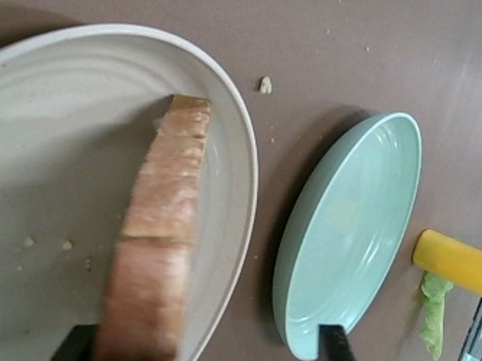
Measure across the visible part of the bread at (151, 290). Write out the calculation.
Real size ~ 2.0 cm
Edges: (108, 282), (186, 297)
Size in pixels = sqrt((186 - 108)**2 + (297 - 282)**2) = 79 px
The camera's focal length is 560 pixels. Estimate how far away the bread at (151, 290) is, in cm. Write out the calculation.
Distance = focal length * real size / size in pixels = 560 * 2.0 / 79 = 14.2 cm
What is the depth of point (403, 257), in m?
0.643
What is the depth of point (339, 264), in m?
0.459
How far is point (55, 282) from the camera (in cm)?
22.1
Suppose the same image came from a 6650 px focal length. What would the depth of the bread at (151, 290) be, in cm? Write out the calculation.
Distance = focal length * real size / size in pixels = 6650 * 2.0 / 79 = 168.4 cm
